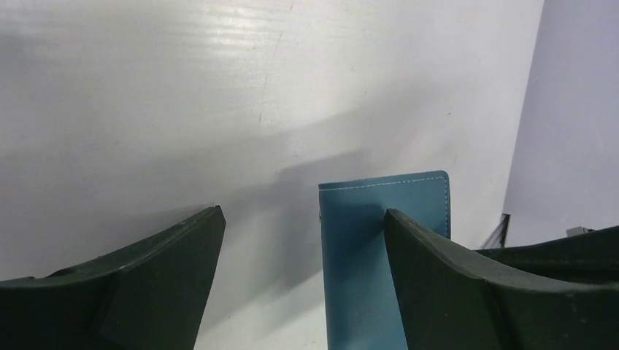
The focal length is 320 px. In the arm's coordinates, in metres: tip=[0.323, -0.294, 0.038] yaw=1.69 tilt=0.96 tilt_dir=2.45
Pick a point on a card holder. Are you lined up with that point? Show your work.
Card holder: pixel (361, 248)
Where the gripper would land if lowered straight down: (262, 196)
Offset right in the picture: about 0.018 m
Offset up in the picture: about -0.017 m
Picture right, in the arm's axes = (cos(yaw), sin(yaw)) = (cos(1.69), sin(1.69)) = (-0.119, 0.993)
Picture up, in the arm's axes = (-sin(yaw), cos(yaw)) = (-0.993, -0.119)
Move = offset right * picture right + offset up * picture up = 0.018 * (-0.119, 0.993) + (-0.017) * (-0.993, -0.119) = (0.015, 0.020) m
Goal = tip + move = (0.323, -0.294) + (0.015, 0.020) = (0.338, -0.274) m
Length of the move = sqrt(0.015^2 + 0.020^2) = 0.025 m
Lined up (within 0.02 m)? 0.025 >= 0.02, so no
